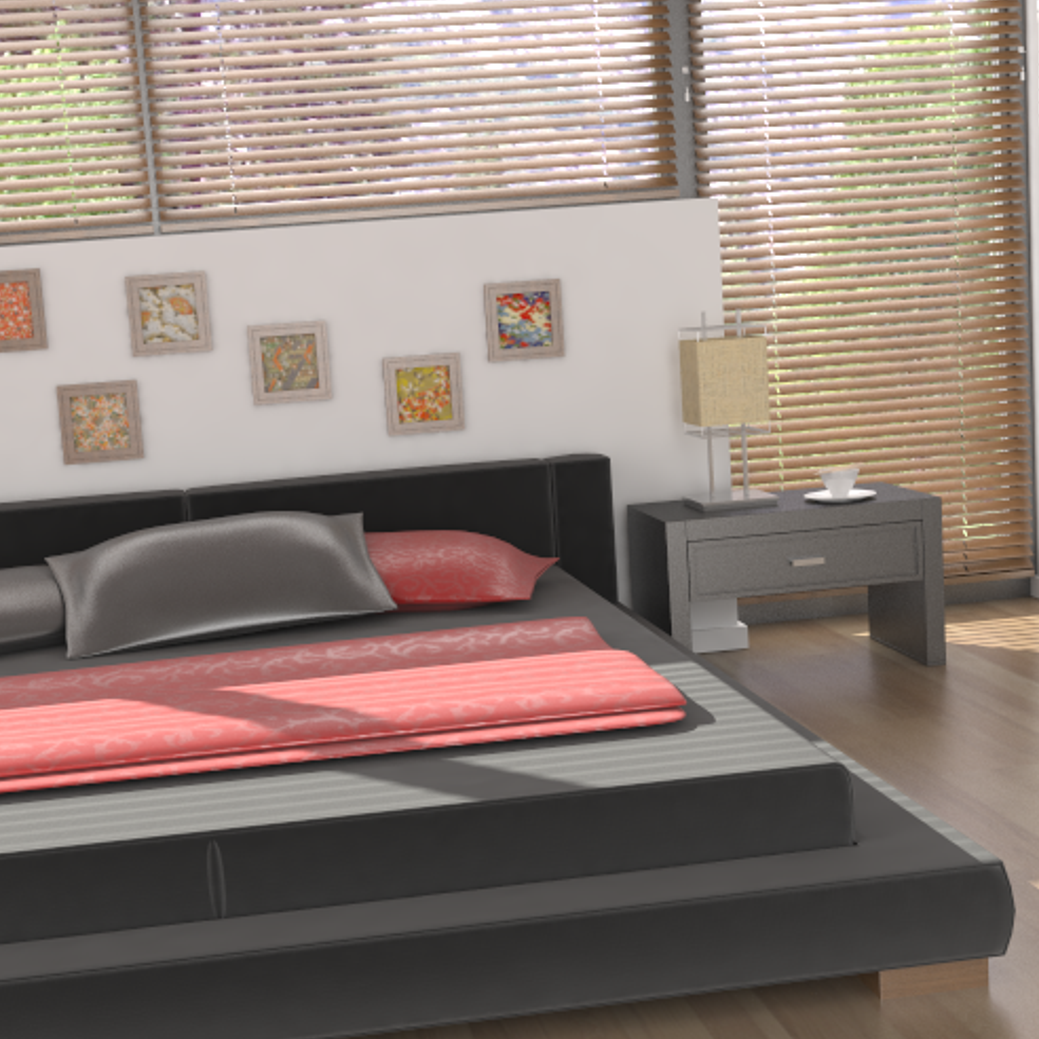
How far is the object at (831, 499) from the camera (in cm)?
472.8
